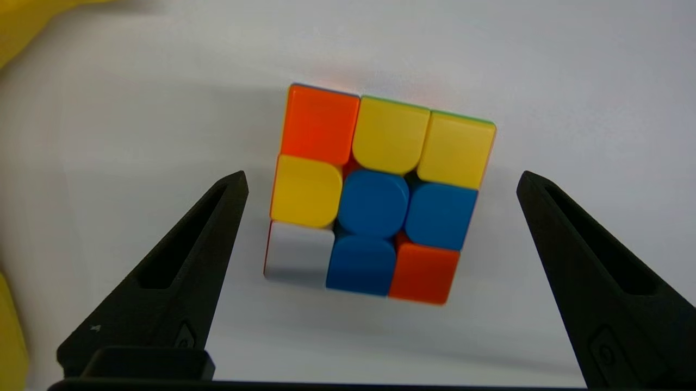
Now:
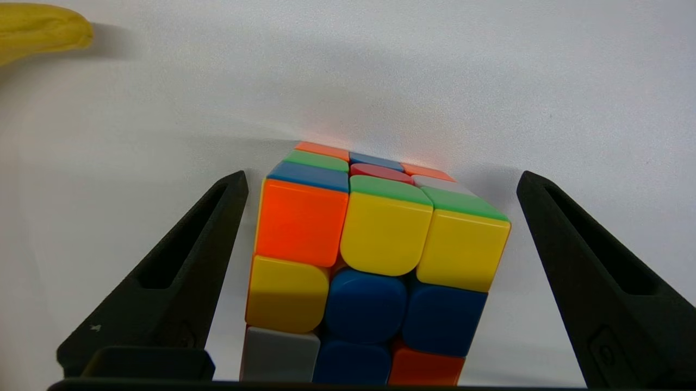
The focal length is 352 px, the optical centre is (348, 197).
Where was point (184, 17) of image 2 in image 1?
out of view
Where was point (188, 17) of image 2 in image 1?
out of view
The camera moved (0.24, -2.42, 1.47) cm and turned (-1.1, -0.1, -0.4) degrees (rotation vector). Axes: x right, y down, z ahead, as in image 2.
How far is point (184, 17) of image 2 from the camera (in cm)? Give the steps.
Match in image 1: out of view, so can't triangulate
Estimated depth ≈ 12.4 cm
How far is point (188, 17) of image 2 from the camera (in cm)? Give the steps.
Match in image 1: out of view, so can't triangulate
Estimated depth ≈ 12.4 cm
